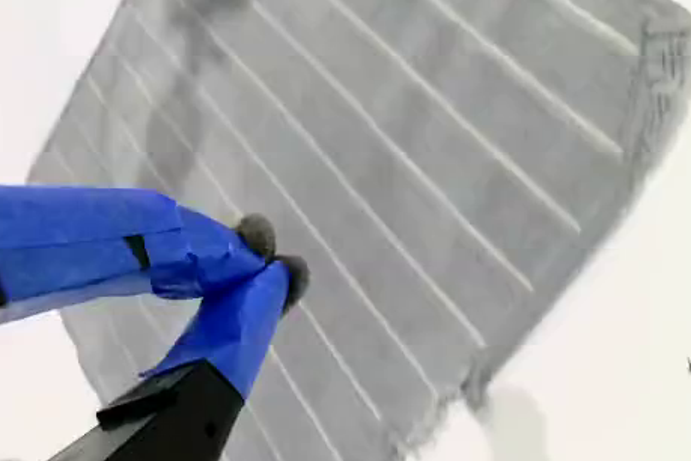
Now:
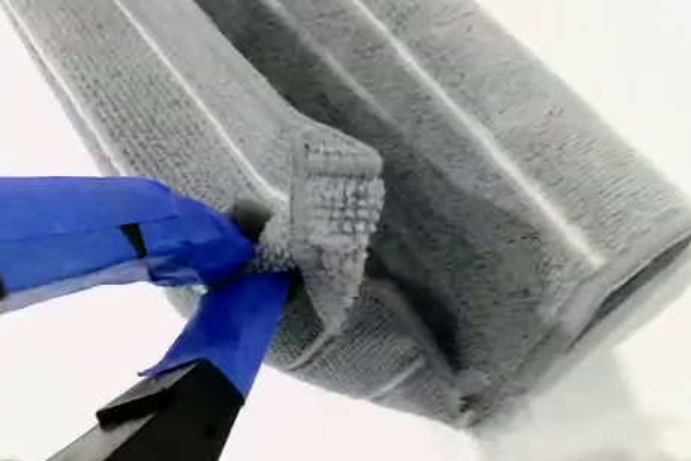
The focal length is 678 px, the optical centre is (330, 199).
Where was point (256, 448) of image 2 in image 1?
out of view
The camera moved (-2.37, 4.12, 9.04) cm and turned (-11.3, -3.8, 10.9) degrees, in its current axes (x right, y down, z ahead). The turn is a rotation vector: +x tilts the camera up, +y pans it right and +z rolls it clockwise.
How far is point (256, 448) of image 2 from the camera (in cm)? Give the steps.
In image 1: out of view, so can't triangulate
Depth by eye ≈ 28.1 cm
